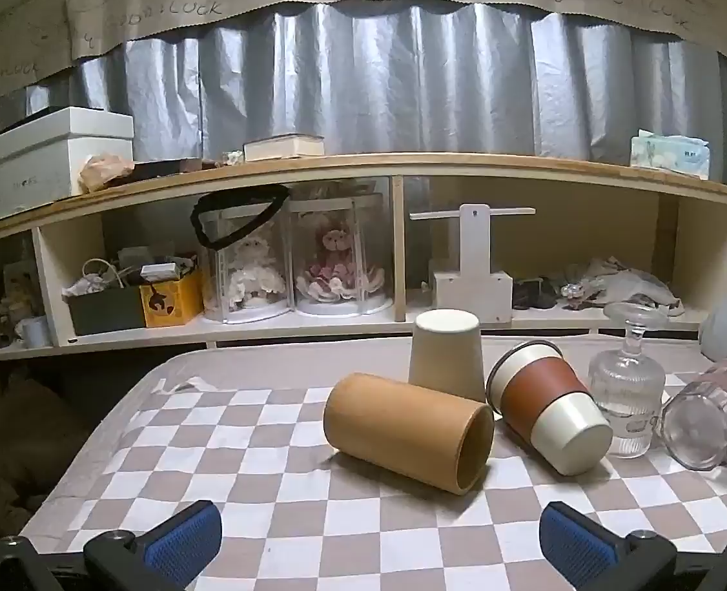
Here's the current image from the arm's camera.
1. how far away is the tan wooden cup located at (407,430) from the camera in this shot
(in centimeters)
33.9 cm.
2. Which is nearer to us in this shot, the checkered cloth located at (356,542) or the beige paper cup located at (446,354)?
The checkered cloth.
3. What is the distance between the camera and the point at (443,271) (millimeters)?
845 mm.
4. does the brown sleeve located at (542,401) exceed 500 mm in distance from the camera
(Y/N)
N.
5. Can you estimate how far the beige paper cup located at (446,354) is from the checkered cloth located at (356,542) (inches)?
6.8 in.
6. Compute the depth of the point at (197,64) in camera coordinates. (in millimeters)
1065 mm.
